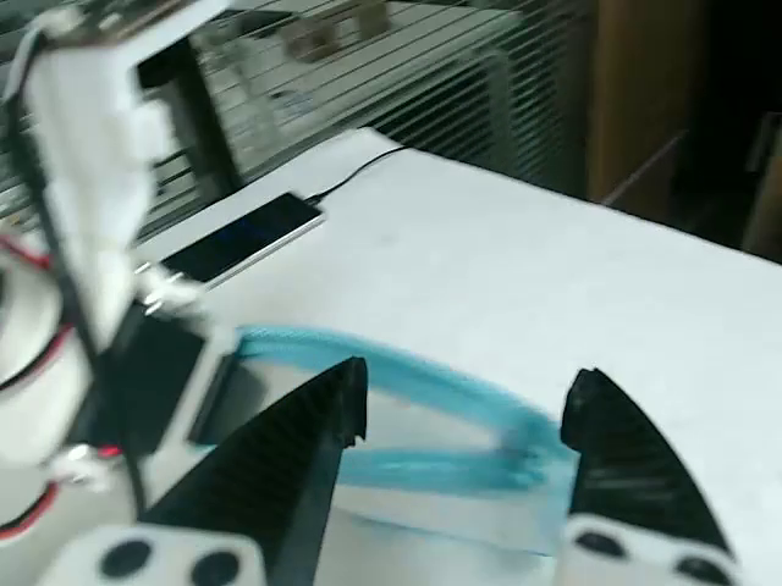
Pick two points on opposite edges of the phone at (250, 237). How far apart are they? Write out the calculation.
Actual size ~ 14.5 cm
Edge pixels: (185, 274), (310, 205)
Size in pixels = sqrt((310 - 185)**2 + (274 - 205)**2) = 143 px
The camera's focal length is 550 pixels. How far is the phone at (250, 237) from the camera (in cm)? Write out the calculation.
Depth = focal length * actual size / size in pixels = 550 * 14.5 / 143 = 55.8 cm
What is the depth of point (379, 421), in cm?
37.5
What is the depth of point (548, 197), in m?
0.538
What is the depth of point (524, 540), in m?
0.306
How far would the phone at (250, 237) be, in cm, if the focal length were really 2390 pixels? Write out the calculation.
Depth = focal length * actual size / size in pixels = 2390 * 14.5 / 143 = 242.3 cm
